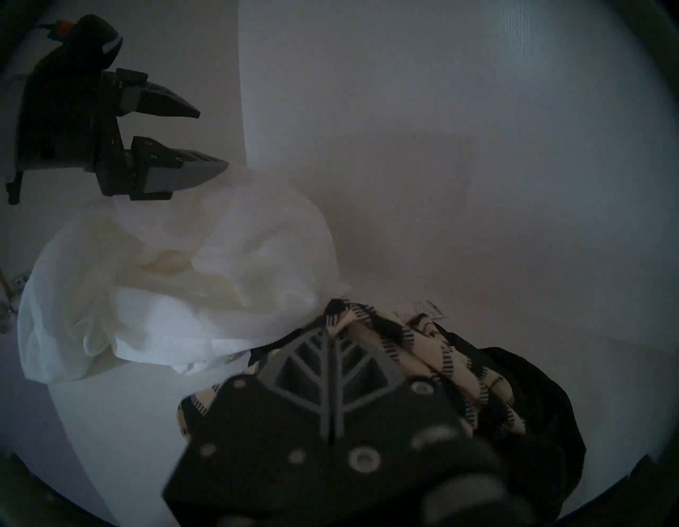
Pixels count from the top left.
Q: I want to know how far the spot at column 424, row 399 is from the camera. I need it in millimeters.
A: Roughly 68 mm
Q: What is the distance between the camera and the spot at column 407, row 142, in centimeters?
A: Roughly 40.6 cm
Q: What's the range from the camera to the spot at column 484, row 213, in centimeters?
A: Roughly 38.5 cm
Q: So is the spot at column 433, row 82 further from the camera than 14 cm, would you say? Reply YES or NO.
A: YES
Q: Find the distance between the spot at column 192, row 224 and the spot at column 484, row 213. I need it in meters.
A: Roughly 0.399 m
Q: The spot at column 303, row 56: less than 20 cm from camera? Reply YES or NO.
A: NO
